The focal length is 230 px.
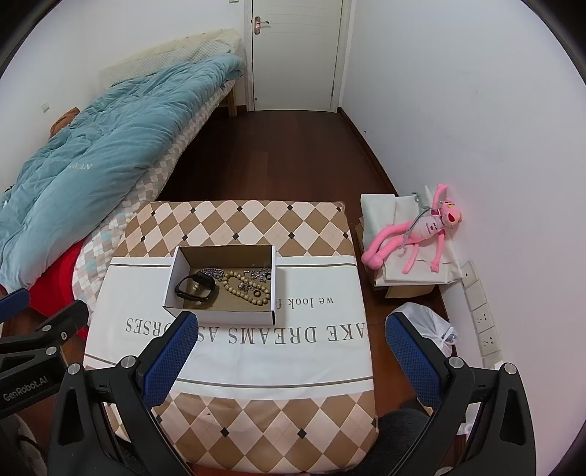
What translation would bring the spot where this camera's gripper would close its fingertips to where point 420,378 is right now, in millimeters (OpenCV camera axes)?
(51, 15, -61)

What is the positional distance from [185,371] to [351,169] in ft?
4.758

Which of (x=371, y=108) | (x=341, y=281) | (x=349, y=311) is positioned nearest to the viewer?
(x=349, y=311)

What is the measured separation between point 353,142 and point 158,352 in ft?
6.200

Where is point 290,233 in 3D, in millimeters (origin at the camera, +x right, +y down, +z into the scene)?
(-2, -34, 484)

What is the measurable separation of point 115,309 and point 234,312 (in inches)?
11.38

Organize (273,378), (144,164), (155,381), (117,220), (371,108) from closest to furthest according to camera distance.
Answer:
(155,381) → (273,378) → (117,220) → (144,164) → (371,108)

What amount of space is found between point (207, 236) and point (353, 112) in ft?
5.969

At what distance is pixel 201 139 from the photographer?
159.6cm

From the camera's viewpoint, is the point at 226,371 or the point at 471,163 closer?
the point at 226,371

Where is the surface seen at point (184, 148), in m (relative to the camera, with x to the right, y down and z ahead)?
(-0.447, -0.424, 0.805)

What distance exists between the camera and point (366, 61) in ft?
3.866

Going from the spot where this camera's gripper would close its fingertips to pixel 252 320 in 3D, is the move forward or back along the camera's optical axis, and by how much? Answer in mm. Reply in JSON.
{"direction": "forward", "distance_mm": 214}

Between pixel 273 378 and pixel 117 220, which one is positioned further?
pixel 117 220

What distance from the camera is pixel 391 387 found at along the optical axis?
651mm

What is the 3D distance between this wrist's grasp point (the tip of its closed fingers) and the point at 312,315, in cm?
26.6

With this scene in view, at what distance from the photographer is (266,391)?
0.301 m

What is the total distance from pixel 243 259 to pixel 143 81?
196.4cm

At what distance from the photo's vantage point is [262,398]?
293 mm

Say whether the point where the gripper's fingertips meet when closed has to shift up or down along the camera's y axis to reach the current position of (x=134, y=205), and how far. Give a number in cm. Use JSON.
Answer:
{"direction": "up", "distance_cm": 16.2}

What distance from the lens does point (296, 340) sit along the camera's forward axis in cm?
35.3

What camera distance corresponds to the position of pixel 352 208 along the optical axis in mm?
1192

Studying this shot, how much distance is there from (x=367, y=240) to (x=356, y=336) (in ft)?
1.817

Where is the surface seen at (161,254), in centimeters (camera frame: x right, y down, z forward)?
(-28.4, 1.2, 43.8)

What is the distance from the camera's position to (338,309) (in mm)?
388

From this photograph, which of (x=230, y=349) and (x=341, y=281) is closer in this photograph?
(x=230, y=349)

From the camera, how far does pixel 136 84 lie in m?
1.152
